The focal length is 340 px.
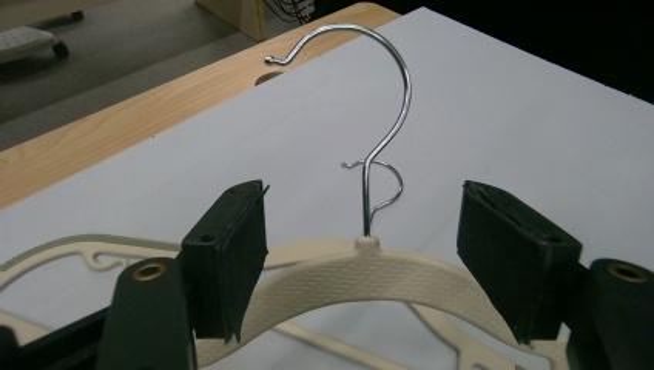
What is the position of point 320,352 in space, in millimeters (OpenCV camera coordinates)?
(-4, 94, 188)

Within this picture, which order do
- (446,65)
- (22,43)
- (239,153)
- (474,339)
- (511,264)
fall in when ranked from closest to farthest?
(511,264), (474,339), (239,153), (446,65), (22,43)

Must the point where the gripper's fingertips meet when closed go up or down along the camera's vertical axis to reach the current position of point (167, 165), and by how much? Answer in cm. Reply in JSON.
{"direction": "up", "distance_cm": 2.3}

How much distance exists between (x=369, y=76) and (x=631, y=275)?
0.321 m

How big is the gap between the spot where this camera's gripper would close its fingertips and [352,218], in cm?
13.2

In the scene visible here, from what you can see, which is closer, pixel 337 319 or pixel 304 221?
pixel 337 319

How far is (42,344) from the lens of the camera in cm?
5.8

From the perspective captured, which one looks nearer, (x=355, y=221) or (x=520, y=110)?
(x=355, y=221)

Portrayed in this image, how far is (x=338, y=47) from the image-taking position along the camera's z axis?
39.1 cm

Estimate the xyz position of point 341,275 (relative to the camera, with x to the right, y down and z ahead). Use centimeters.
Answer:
(0.5, 3.4, 12.5)

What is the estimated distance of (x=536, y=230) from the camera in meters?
0.072

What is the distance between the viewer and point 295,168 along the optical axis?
0.894ft

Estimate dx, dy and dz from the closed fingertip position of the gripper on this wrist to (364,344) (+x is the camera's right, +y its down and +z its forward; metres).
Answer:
(0.012, 0.084, 0.077)

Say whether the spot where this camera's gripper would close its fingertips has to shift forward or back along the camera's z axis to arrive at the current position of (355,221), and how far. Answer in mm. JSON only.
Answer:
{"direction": "forward", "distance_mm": 130}

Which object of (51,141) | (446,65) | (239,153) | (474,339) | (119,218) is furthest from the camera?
(446,65)

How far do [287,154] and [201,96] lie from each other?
147 millimetres

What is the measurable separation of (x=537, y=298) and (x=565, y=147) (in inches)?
11.40

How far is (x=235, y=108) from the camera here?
0.317 meters

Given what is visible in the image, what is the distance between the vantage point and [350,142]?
0.961 ft

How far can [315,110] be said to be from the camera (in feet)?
1.046

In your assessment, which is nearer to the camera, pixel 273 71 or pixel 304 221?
pixel 304 221

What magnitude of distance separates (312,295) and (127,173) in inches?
8.33

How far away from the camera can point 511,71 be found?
0.370m

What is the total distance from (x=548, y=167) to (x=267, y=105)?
0.255m

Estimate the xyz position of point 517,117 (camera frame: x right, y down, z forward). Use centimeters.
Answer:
(18.3, -6.5, 32.1)

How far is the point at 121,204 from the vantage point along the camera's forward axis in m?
0.246

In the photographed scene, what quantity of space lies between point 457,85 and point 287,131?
189 millimetres
